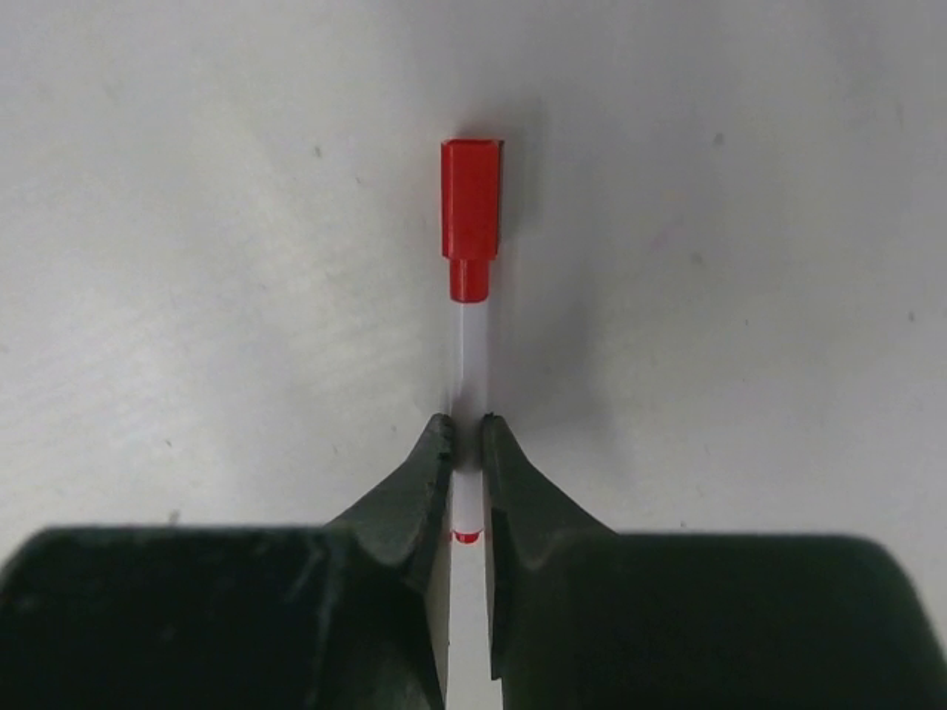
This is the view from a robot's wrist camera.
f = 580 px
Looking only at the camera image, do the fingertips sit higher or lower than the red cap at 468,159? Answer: Lower.
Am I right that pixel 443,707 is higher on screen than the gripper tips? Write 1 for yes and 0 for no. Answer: 0.
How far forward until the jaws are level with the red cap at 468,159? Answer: 2.2cm.
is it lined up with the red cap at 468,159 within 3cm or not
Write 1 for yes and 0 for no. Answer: 0
